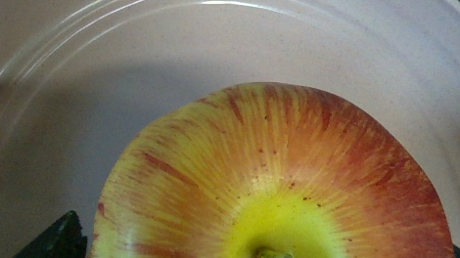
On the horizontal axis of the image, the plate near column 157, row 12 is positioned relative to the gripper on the left.
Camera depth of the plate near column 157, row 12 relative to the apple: farther.
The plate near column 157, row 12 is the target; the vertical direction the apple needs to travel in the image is up.
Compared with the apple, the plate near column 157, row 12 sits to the left in the photo.
